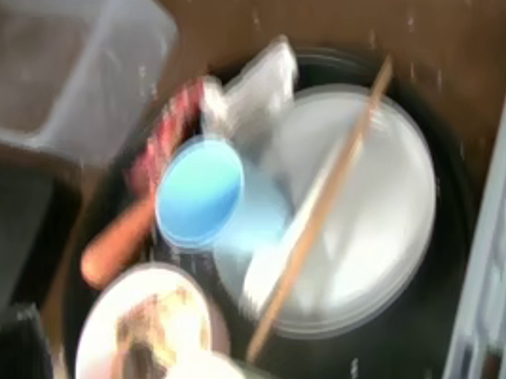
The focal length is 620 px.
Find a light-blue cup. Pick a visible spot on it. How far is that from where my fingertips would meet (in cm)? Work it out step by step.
Where the fingertips would meet: at (336, 339), depth ≈ 9.5 cm
Light-blue cup: at (253, 209), depth ≈ 42.7 cm
Ahead = object depth − fingertip depth = 42.7 − 9.5 = 33.2 cm
Right of the fingertips ≈ -5.8 cm
Down from the fingertips ≈ 3.2 cm
Straight-line distance = √(ahead² + right² + down²) = √(33.2² + (-5.8)² + 3.2²) = 33.9 cm
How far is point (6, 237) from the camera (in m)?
0.617
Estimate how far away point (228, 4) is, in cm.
63.3
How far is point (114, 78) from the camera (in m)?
0.568
